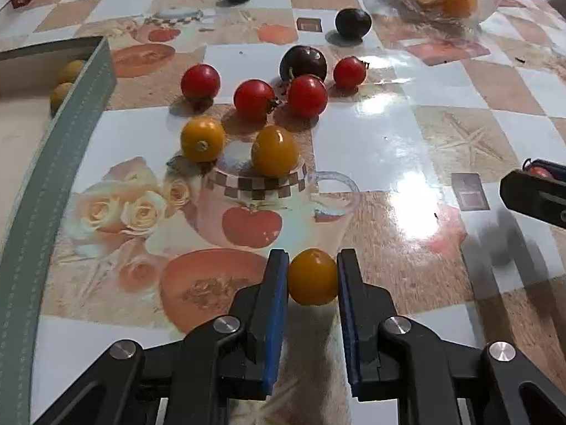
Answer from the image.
Side to side, the width of the red tomato at <308, 99> is about 2 centimeters.
